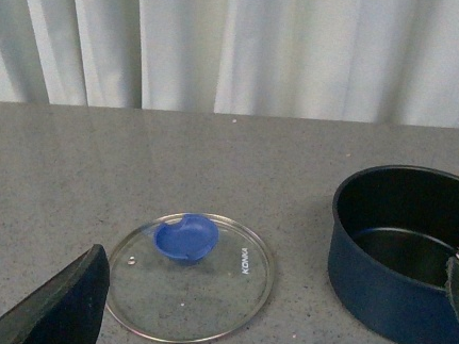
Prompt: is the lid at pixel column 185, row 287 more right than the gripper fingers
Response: No

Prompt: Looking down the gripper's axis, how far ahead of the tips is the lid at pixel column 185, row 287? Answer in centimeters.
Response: 21.8 centimeters

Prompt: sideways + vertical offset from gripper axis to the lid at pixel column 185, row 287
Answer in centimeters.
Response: Left: 5.6 centimeters and down: 22.6 centimeters

